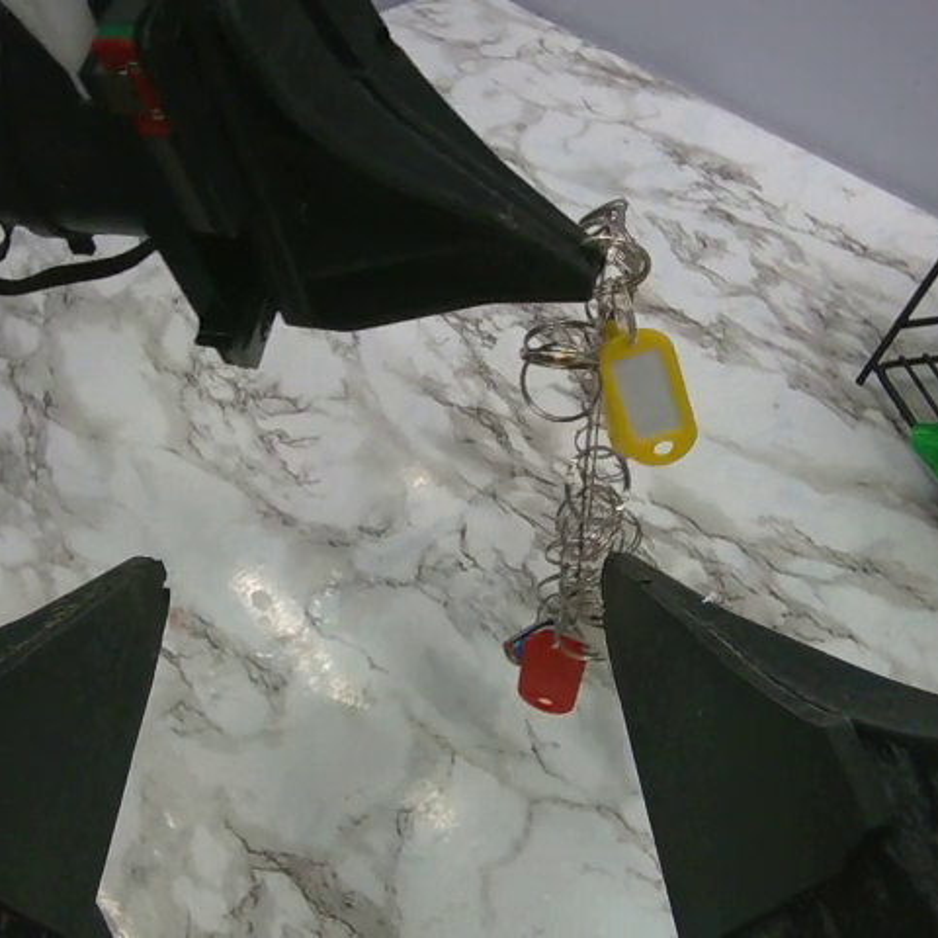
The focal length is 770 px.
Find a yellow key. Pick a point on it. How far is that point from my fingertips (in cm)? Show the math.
Where the fingertips would meet: pixel (378, 574), depth ≈ 14.9 cm
Yellow key: pixel (653, 430), depth ≈ 21.1 cm
Forward = object depth − fingertip depth = 21.1 − 14.9 = 6.2 cm
Right of the fingertips ≈ 7.3 cm
Down from the fingertips ≈ -3.1 cm
Total distance = √(forward² + right² + down²) = √(6.2² + 7.3² + (-3.1)²) = 10.1 cm
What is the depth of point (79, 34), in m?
0.141
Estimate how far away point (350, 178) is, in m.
0.181
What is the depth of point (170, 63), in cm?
13.9
